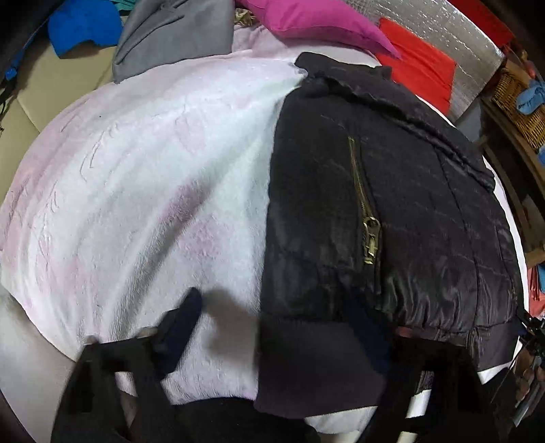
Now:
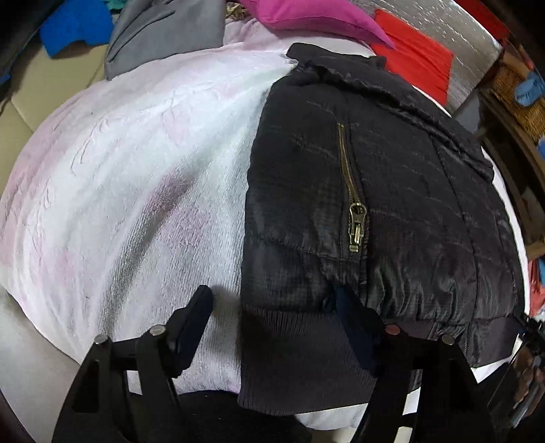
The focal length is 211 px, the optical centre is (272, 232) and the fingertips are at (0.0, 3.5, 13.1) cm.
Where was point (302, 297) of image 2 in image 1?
[319, 307]
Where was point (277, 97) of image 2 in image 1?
[290, 110]
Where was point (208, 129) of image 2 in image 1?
[223, 139]
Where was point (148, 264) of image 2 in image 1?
[165, 274]
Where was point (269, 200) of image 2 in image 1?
[290, 214]
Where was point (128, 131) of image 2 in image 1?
[140, 138]
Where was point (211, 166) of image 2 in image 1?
[227, 177]
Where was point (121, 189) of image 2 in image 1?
[134, 198]
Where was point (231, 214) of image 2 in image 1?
[249, 226]
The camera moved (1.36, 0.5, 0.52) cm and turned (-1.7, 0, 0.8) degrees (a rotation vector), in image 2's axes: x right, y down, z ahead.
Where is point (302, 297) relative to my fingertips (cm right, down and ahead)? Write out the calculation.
Same point in image 1: (319, 307)
Lens distortion: too large to triangulate
Depth by eye ≈ 12.1 cm
Right of the camera ≈ 1.8 cm
Down from the camera ≈ 3.9 cm
From the fingertips = (right, down, depth) - fingertips = (1.8, 3.9, 12.1) - (0.0, 3.5, 13.1) = (1.8, 0.4, -1.0) cm
Between the fingers? yes
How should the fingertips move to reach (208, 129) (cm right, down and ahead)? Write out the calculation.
Same point in image 1: (223, 139)
Lens distortion: too large to triangulate
Depth by eye ≈ 20.0 cm
Right of the camera ≈ -6.9 cm
Down from the camera ≈ -11.1 cm
From the fingertips = (right, down, depth) - fingertips = (-6.9, -11.1, 20.0) - (0.0, 3.5, 13.1) = (-6.9, -14.6, 6.9) cm
Between the fingers? no
